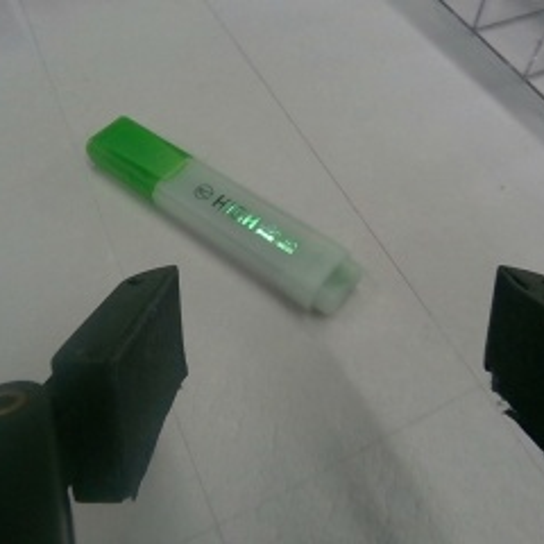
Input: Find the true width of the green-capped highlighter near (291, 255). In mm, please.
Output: Best guess: 24 mm.
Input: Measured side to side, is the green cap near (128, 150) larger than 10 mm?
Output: yes
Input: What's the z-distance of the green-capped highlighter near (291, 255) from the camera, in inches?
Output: The camera is 6.6 in from the green-capped highlighter near (291, 255).
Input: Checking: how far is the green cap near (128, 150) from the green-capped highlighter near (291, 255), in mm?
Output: Looks like 80 mm.
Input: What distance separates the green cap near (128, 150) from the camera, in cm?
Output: 19.2 cm or so.
